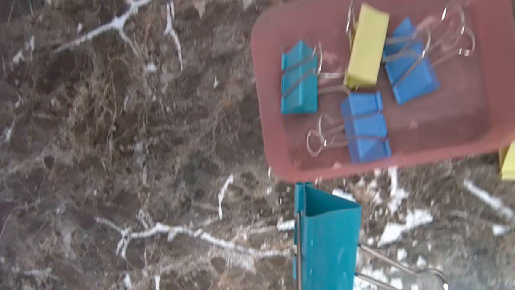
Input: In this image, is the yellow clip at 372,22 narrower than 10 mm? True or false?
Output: False.
